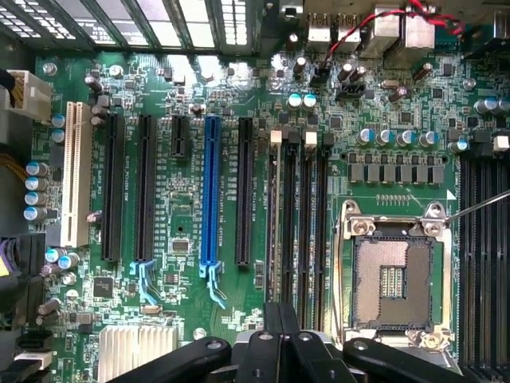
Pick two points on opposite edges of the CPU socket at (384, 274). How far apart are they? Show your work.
Real size ≈ 7.7 cm
Edges: (333, 273), (451, 276)
Size in the image = √((451 - 333)² + (276 - 273)²) = 118 px
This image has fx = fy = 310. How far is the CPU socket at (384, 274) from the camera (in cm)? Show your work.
Distance from the camera = focal length × real size / size in the image = 310 × 7.7 / 118 = 20.2 cm
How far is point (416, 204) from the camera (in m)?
0.20
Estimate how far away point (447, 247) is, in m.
0.20
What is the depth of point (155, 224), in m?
0.20
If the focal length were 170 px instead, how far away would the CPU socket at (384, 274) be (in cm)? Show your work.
Distance from the camera = focal length × real size / size in the image = 170 × 7.7 / 118 = 11.1 cm
